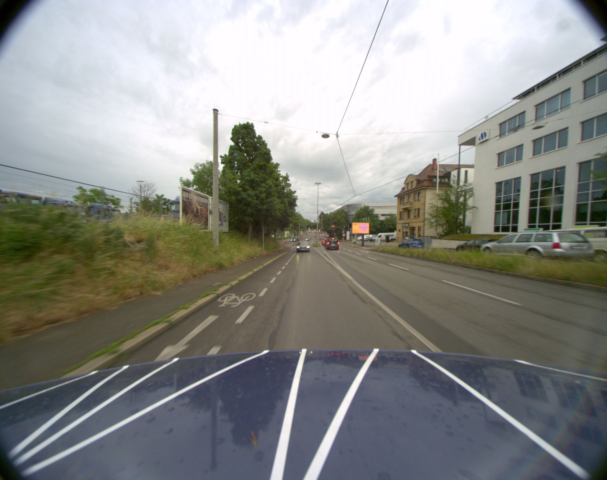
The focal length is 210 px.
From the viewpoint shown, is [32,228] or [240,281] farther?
[240,281]

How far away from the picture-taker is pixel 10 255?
4.30 metres

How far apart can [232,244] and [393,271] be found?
11.4 metres

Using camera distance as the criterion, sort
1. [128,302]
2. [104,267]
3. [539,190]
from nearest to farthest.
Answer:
[128,302] → [104,267] → [539,190]

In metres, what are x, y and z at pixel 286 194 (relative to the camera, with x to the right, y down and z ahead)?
(-2.72, -7.10, 31.60)

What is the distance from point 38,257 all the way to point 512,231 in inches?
1372

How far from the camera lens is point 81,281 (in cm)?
512

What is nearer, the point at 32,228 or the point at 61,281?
the point at 61,281

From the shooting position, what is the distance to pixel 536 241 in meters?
9.99

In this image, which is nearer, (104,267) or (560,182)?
(104,267)

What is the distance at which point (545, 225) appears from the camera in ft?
67.7

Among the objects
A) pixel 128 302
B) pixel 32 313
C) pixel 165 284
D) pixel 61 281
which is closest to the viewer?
pixel 32 313

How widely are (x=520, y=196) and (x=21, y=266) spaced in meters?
34.7

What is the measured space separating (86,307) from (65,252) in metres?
2.36

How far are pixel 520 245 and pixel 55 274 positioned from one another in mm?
17139

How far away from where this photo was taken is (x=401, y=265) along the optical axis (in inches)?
553

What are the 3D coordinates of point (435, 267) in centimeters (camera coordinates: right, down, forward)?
(818, 154, 1331)

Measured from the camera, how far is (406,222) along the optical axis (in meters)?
46.4

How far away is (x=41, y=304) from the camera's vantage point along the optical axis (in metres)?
3.96

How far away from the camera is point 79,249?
602 centimetres

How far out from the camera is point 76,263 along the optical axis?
530 cm

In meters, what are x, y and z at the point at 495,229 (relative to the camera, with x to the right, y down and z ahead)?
(22.98, -1.58, 25.67)

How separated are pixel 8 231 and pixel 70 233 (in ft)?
5.24
